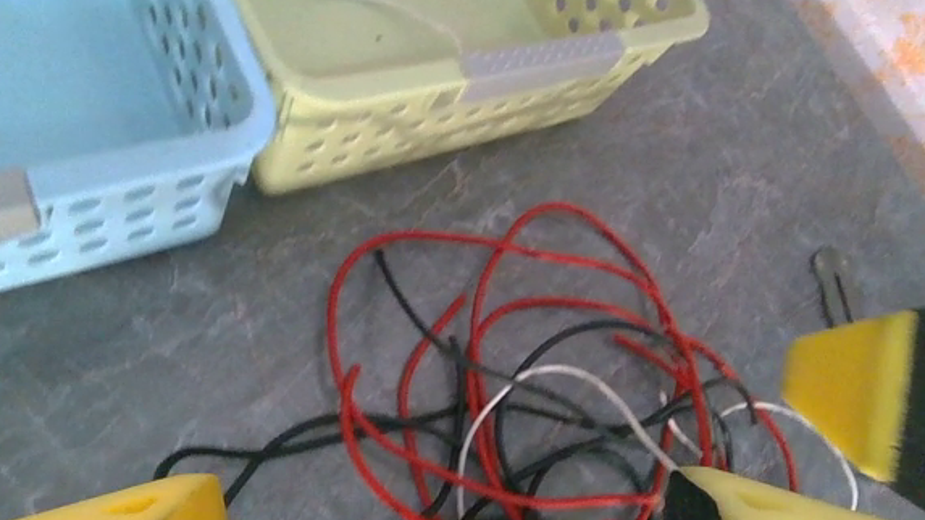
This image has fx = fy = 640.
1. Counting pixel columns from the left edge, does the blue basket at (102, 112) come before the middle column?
yes
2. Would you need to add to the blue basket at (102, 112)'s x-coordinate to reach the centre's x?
yes
